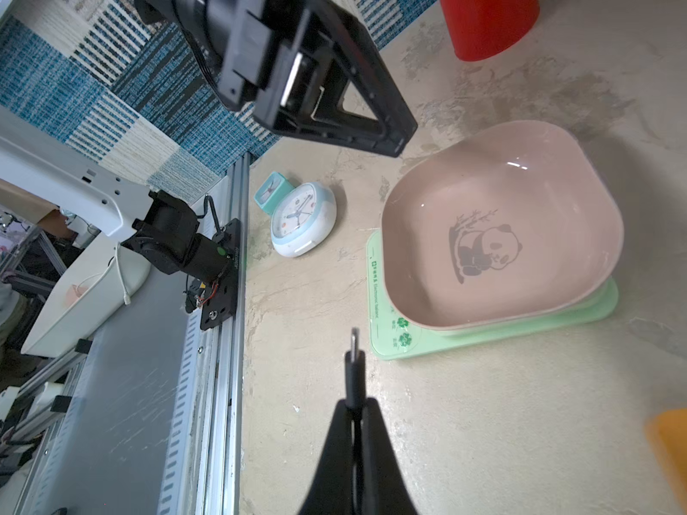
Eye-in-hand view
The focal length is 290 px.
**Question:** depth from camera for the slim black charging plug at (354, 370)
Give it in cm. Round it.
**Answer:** approx. 9 centimeters

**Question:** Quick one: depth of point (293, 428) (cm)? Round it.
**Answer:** approx. 30 centimeters

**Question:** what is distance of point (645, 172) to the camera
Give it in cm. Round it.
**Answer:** approx. 21 centimeters

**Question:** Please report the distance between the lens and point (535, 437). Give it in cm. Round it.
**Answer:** approx. 18 centimeters

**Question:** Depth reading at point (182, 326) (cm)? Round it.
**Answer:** approx. 52 centimeters

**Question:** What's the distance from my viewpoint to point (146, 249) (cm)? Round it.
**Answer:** approx. 41 centimeters

